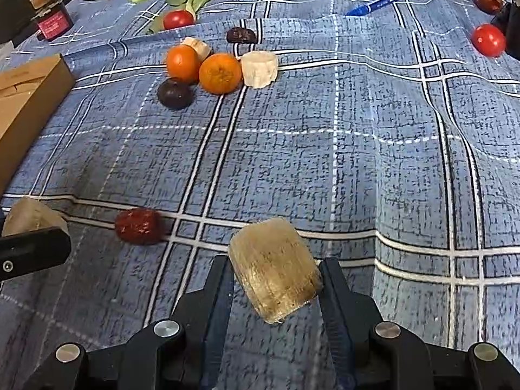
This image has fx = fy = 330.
In a frame centered on the dark fruit at column 173, row 92 with image x pointing right, is the x coordinate of the pale cut fruit chunk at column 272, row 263 negative or positive? Answer: positive
After the wrist spins the camera half a turn around its viewing axis, where would the dark fruit at column 173, row 92 be relative to the dark jar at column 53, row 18: left or right? Answer: left
To slide the pale cut fruit chunk toward the dark jar, which way should I push it, right or left, from the camera's view? Answer: left
If something moved straight from the lens to each object at the same pace, which trip, to the dark jar or the dark fruit at column 173, row 92, would be quicker? Answer: the dark fruit
Towing the dark fruit at column 173, row 92 and the pale cut fruit chunk away from the lens together, is the dark fruit at column 173, row 92 the trailing one? Answer: no
Working up from the photo's lower edge, would the dark fruit at column 173, row 92 be met later than the dark jar? Answer: no
